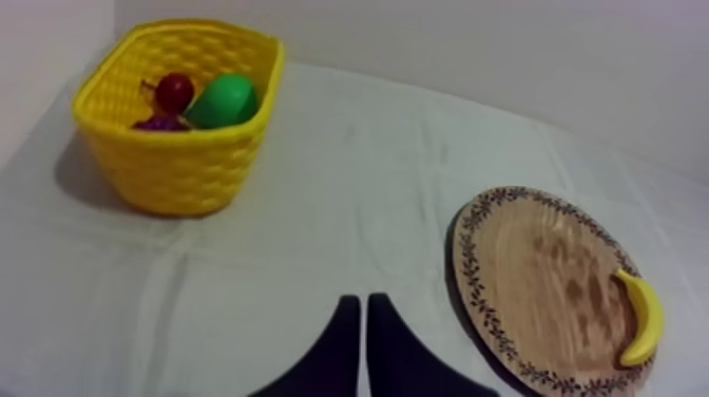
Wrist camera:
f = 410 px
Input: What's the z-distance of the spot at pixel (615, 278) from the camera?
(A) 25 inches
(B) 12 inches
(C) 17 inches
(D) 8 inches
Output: C
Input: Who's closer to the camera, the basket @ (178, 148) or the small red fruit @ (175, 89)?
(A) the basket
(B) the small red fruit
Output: A
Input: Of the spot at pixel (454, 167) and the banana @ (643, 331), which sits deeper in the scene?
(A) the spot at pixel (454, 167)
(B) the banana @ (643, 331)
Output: A
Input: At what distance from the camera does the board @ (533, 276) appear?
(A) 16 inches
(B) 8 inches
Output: A
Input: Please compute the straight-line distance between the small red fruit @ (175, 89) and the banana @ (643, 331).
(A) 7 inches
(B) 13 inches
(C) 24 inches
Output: C
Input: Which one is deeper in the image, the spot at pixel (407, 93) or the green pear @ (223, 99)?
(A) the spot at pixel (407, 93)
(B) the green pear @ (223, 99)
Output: A
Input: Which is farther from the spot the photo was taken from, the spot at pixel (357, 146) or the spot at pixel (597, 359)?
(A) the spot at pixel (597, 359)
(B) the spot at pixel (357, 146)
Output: B
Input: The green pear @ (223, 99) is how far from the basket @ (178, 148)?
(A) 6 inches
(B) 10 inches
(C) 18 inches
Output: A
